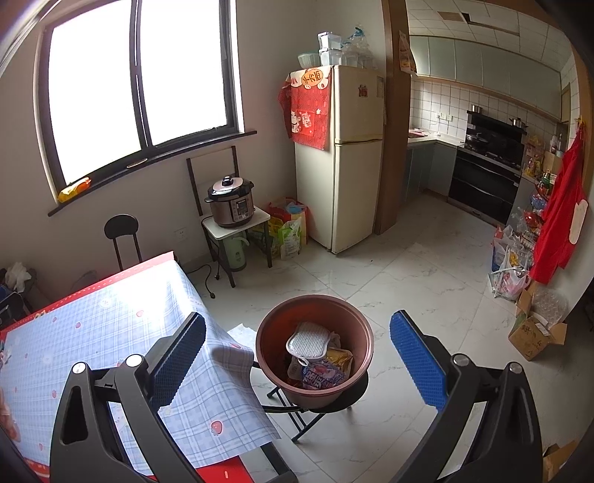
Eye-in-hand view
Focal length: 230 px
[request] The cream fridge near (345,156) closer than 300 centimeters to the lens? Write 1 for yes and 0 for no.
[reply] 1
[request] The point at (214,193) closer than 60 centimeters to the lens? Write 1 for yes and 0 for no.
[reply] 0
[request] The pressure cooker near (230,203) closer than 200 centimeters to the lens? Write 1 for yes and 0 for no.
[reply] 1
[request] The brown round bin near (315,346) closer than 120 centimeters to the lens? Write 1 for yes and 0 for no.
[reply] 1
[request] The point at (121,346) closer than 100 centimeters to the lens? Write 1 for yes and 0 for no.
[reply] 1
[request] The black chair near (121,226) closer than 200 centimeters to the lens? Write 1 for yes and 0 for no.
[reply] 1
